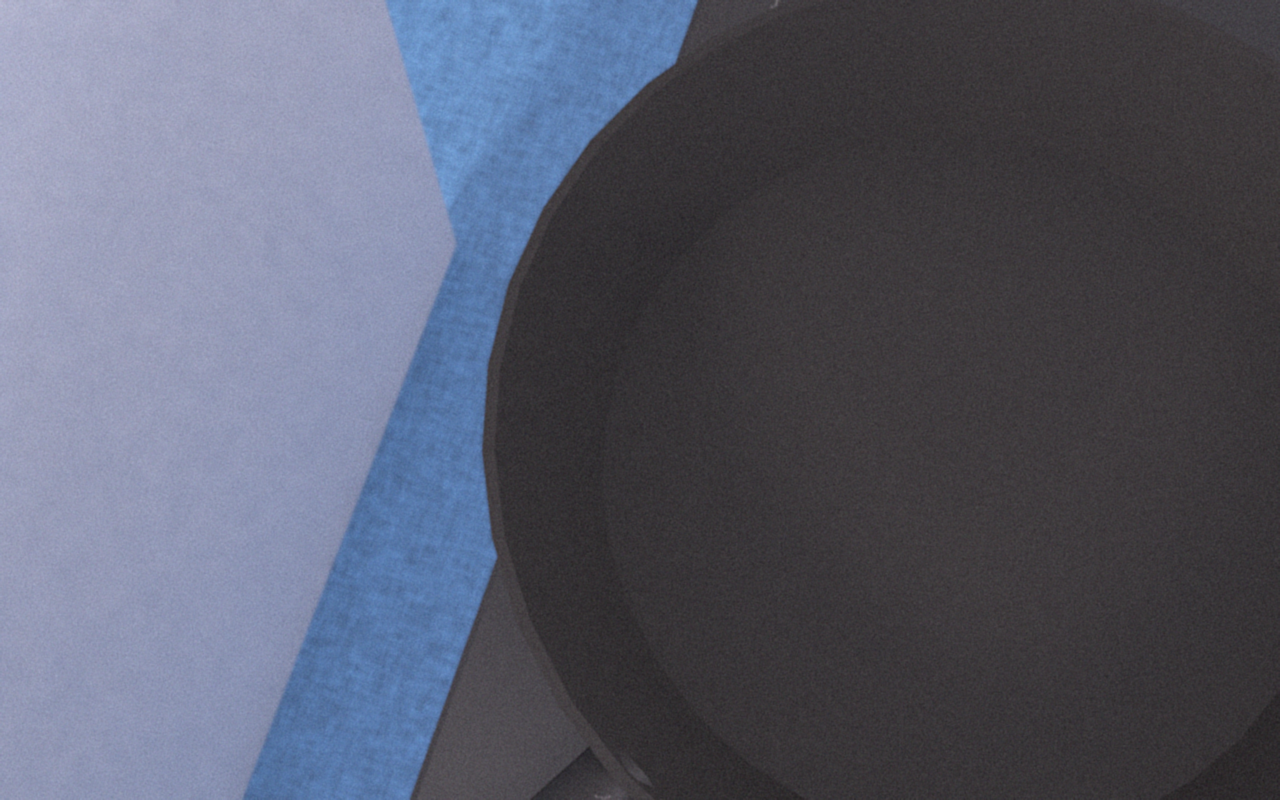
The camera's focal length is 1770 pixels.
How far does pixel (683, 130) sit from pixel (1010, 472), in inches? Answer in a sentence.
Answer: I'd say 4.7 inches.
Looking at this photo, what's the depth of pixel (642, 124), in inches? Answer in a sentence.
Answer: It's roughly 17.3 inches from the lens.
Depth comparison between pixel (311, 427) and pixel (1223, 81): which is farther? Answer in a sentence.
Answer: My answer is pixel (311, 427).
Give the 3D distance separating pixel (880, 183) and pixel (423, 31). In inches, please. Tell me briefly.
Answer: 36.8 inches
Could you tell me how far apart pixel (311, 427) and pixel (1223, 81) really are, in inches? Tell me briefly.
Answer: 28.6 inches
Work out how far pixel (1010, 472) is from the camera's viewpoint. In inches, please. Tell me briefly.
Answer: About 17.8 inches from the camera.
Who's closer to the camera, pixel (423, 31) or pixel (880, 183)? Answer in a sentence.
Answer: Pixel (880, 183) is closest.
